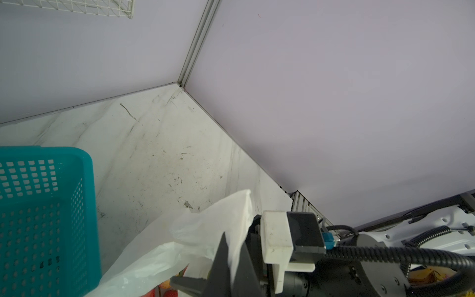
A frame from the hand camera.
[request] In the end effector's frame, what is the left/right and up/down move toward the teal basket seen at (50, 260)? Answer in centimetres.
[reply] left: 30.4 centimetres and down: 19.7 centimetres
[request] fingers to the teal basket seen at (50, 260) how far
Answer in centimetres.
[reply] 37.9 centimetres
